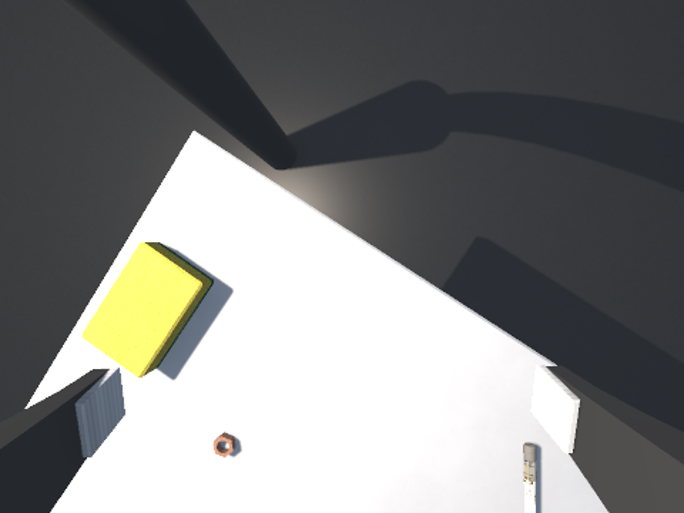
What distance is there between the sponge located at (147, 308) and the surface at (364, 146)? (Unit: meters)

About 0.980 m.

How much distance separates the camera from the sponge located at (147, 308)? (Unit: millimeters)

Roughly 337 mm.

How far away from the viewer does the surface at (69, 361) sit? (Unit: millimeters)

The surface at (69, 361) sits about 373 mm away.

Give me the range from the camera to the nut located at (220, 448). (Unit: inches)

It's about 14.3 in away.

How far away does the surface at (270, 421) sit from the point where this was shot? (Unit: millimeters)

Roughly 365 mm.

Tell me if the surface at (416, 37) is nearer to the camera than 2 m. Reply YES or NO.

YES

